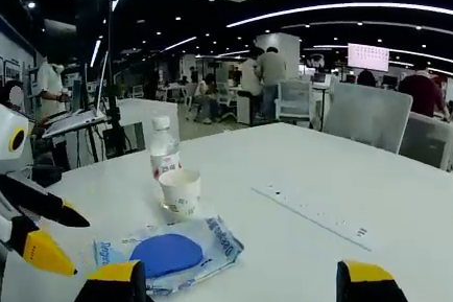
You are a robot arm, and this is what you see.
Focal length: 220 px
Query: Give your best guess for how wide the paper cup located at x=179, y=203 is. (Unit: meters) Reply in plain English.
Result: The width of the paper cup located at x=179, y=203 is 0.063 m.
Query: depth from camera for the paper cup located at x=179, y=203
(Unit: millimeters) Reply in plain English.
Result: Looking through the camera, the paper cup located at x=179, y=203 is about 367 mm away.
